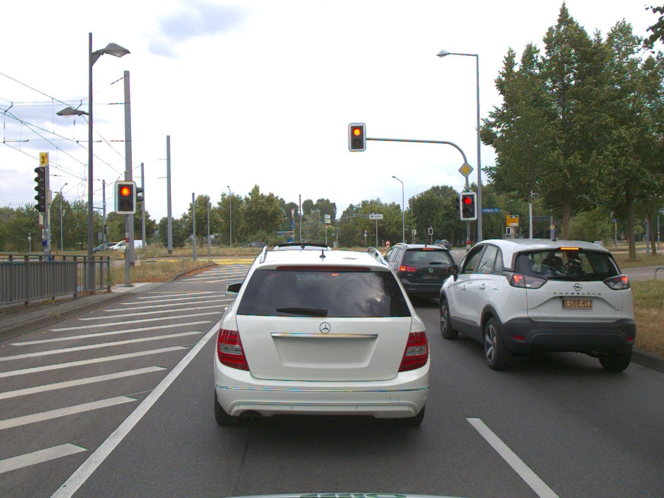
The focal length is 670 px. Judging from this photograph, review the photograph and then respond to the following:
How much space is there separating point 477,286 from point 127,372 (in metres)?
4.68

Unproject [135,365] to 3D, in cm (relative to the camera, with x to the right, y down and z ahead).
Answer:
(-241, 137, 821)

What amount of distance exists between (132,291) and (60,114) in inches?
204

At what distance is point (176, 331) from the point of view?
1131cm

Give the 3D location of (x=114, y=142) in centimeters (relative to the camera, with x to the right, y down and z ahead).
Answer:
(-985, -458, 3007)

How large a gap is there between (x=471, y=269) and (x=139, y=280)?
15297 millimetres

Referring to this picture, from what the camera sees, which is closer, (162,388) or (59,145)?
(162,388)

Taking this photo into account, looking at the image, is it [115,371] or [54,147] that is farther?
[54,147]

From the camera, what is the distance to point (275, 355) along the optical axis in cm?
479

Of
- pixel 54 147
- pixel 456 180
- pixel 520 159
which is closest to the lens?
pixel 520 159

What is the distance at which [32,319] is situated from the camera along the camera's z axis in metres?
11.4

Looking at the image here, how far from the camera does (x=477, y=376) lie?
7.85 metres

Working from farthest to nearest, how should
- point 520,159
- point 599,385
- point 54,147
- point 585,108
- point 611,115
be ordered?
1. point 585,108
2. point 611,115
3. point 54,147
4. point 520,159
5. point 599,385

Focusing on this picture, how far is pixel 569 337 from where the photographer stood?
777 centimetres

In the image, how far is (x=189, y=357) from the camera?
868 centimetres

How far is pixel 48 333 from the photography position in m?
10.9

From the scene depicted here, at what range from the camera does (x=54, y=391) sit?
6.72 m

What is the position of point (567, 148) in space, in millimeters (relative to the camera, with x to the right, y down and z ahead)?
(11265, -4583, 32272)

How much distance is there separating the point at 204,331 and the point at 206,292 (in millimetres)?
8111

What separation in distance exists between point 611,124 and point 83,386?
2979 centimetres

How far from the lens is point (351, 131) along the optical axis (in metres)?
24.8

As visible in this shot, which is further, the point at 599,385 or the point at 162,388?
the point at 599,385

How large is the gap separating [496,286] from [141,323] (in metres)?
6.90
